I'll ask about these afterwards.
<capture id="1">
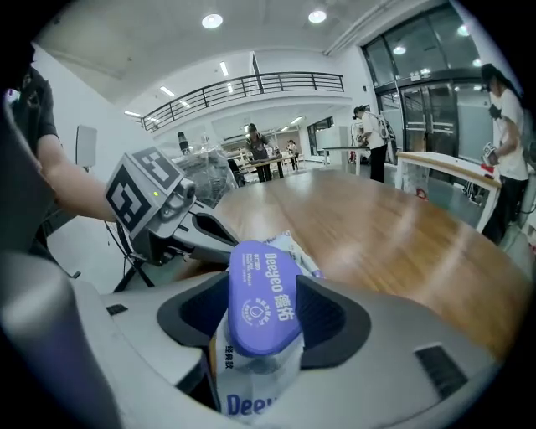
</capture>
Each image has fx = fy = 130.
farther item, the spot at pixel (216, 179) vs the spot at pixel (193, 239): The spot at pixel (216, 179)
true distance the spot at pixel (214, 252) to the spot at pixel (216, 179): 944 mm
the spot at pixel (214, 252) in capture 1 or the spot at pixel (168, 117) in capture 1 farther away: The spot at pixel (168, 117) in capture 1
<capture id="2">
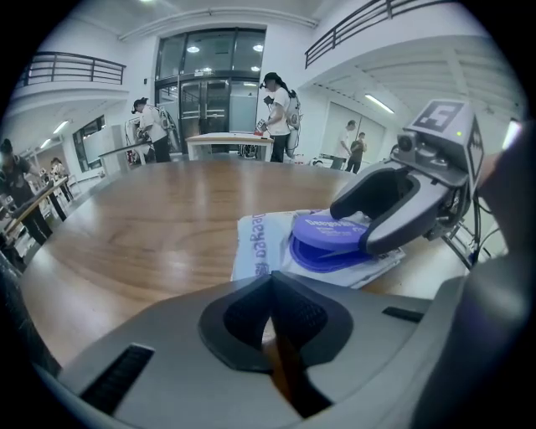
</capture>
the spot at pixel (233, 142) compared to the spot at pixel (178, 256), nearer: The spot at pixel (178, 256)
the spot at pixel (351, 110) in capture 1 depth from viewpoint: 3268 mm
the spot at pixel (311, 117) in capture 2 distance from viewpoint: 3472 mm
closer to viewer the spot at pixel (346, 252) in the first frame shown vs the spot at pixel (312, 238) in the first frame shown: The spot at pixel (346, 252) in the first frame shown
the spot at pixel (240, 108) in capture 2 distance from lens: 3259 mm
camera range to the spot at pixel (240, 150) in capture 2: 3730 mm
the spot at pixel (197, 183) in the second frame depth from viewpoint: 290 mm
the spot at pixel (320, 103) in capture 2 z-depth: 3197 mm
